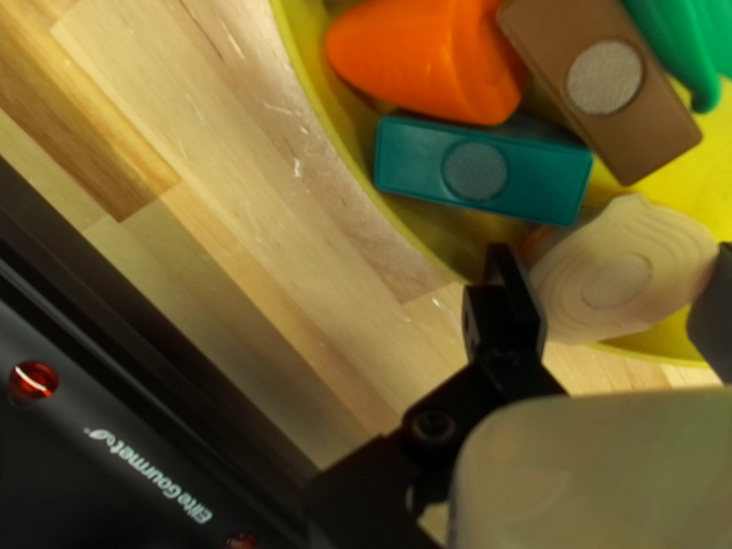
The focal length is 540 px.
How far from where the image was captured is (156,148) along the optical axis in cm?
17.9

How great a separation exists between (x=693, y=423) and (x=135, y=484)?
0.572 ft

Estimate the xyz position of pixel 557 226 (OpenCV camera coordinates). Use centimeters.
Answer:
(5.1, -1.3, 14.2)

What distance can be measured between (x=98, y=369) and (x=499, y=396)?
0.127 m

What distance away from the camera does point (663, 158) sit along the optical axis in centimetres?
11.9

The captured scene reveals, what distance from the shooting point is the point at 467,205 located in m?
0.136

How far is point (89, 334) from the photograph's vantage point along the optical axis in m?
0.167

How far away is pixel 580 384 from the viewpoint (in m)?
0.207

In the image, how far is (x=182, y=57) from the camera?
0.160 metres

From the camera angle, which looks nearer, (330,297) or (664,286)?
(664,286)

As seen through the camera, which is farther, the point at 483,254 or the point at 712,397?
the point at 483,254

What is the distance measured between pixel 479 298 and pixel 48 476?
0.524ft

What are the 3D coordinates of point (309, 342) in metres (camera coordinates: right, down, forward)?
(-0.022, 0.027, 0.219)

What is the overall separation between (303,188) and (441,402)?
0.319 feet

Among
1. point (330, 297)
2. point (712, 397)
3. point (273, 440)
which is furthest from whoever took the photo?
point (273, 440)

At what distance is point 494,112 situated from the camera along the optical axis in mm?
125

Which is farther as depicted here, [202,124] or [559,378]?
[559,378]

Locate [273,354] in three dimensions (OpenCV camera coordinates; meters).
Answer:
(-0.038, 0.033, 0.226)

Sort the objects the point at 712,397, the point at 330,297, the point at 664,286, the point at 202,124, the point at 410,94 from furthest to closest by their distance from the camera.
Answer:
1. the point at 330,297
2. the point at 202,124
3. the point at 664,286
4. the point at 410,94
5. the point at 712,397

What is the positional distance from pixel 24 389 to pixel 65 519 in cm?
7.1

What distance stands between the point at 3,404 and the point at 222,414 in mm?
67

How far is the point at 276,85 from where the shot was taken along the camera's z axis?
160 millimetres

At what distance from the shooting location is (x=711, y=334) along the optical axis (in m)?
0.141
